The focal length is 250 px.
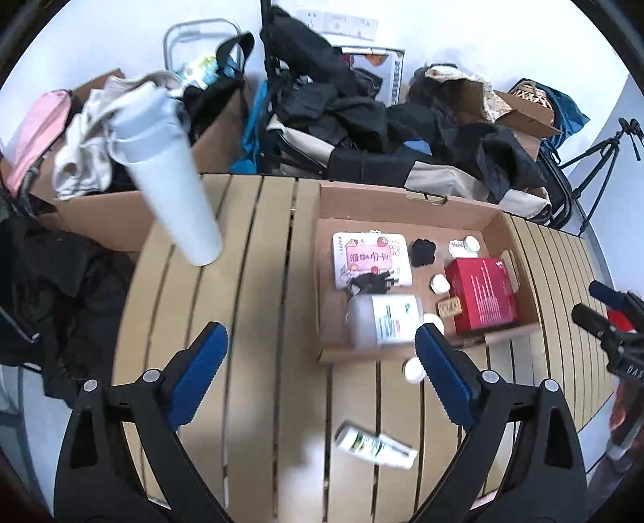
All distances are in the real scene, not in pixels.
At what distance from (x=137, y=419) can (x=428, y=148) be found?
0.747 meters

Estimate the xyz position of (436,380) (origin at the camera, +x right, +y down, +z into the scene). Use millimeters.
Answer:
(46, 49, 81)

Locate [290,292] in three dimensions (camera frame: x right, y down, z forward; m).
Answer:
(-0.036, 0.045, 0.306)

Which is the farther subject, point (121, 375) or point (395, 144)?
point (395, 144)

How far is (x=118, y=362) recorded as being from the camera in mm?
228

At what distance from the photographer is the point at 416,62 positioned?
0.582 metres

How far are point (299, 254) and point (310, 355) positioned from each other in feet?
0.439

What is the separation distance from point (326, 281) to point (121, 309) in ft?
1.598

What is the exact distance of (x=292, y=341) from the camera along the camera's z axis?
277 mm

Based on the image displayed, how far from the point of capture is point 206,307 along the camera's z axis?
0.285 meters

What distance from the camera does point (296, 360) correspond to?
266mm

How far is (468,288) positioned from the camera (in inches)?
11.28

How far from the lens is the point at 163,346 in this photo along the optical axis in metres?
0.252

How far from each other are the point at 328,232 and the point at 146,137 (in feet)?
0.862

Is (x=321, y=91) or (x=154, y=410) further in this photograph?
(x=321, y=91)

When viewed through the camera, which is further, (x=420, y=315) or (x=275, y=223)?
(x=275, y=223)

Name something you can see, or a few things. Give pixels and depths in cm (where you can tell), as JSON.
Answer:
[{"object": "tripod", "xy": [604, 161]}, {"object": "pink bag", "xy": [40, 133]}, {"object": "white jar", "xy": [415, 370], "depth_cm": 25.8}, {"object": "white tube", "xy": [376, 445], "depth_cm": 21.5}, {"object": "red box", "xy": [481, 296], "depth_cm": 28.1}, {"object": "shallow cardboard box", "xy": [403, 201], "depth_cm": 33.0}]

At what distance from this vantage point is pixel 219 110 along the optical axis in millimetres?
477
